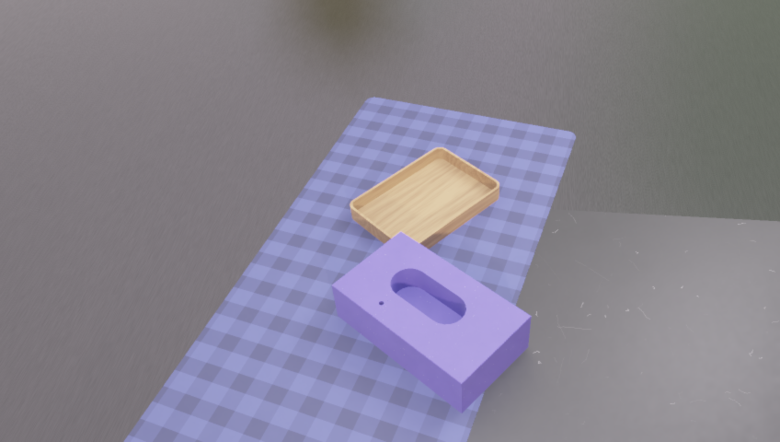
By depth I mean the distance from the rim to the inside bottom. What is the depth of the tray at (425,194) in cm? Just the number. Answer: 1.7
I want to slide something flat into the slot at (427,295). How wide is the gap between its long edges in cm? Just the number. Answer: 3.9
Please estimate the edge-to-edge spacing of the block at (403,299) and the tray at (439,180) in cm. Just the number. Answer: 0.4
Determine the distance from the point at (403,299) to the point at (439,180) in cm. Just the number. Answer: 24.3
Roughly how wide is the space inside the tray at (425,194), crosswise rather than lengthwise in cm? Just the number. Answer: 10.6
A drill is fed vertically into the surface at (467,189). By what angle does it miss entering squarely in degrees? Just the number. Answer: 0
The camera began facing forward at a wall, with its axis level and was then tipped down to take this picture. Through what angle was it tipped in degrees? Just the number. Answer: 44
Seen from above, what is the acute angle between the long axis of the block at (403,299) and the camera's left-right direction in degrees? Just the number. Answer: 45
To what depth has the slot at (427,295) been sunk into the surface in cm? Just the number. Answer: 3.0
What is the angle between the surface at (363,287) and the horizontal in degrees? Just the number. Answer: 0
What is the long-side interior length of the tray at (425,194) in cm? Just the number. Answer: 15.2
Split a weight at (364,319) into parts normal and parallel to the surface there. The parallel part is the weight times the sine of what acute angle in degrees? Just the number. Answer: 90
